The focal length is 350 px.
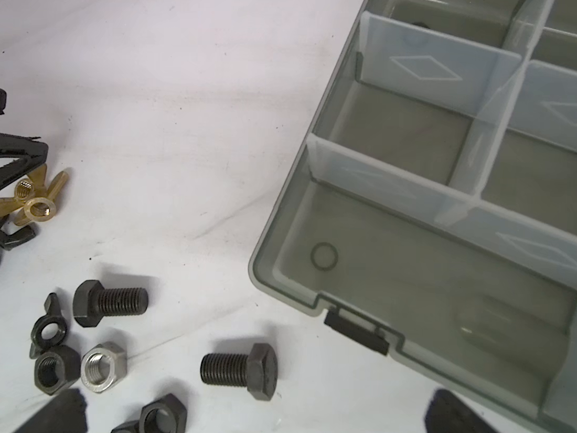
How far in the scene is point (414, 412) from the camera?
190 mm

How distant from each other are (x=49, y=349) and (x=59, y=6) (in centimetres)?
25.5

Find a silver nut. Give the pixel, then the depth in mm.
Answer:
(101,366), 211 mm

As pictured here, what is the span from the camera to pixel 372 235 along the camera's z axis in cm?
21.0

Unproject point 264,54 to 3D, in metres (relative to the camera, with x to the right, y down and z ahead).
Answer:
(-0.018, -0.104, 0.242)

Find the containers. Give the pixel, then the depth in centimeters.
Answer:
(388, 259), 20.6 centimeters

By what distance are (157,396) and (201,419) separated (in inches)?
1.19

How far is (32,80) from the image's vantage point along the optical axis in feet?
0.866

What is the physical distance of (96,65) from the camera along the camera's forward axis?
258mm

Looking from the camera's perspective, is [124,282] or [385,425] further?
[124,282]

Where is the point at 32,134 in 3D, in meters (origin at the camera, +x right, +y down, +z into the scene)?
(-0.199, -0.059, 0.254)

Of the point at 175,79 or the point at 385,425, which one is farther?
the point at 175,79

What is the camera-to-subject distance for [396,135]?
21.8 cm

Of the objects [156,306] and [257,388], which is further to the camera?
[156,306]

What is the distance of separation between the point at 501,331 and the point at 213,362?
152mm

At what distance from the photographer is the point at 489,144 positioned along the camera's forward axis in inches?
6.44

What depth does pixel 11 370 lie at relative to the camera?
0.724 feet

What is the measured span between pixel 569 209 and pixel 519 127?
47 millimetres

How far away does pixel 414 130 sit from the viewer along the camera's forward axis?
21.7 cm
